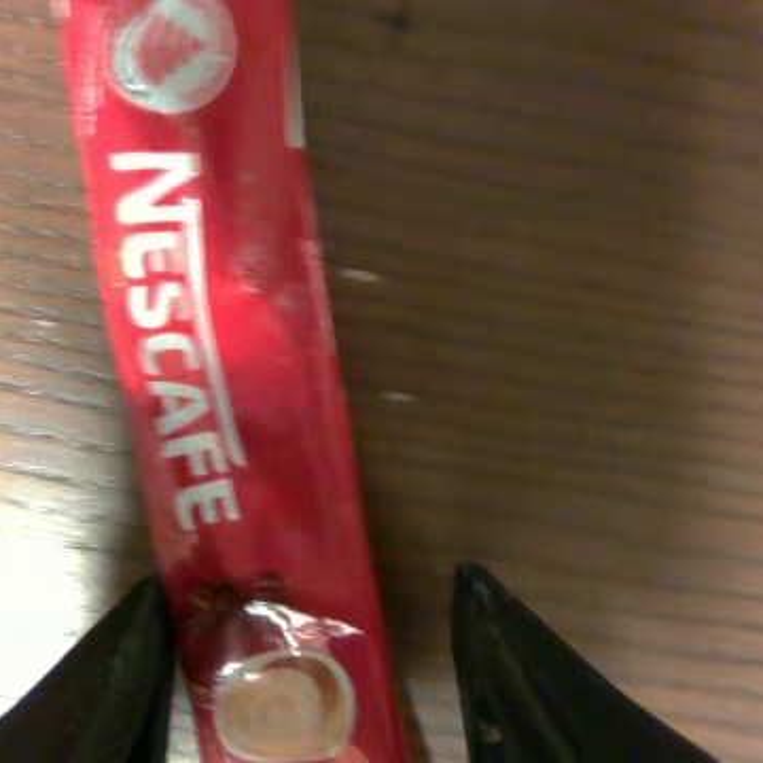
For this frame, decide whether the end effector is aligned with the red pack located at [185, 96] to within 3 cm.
no
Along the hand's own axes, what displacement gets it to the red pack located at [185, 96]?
1.2 cm left, 6.8 cm up and 1.0 cm forward
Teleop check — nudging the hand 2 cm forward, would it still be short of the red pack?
no
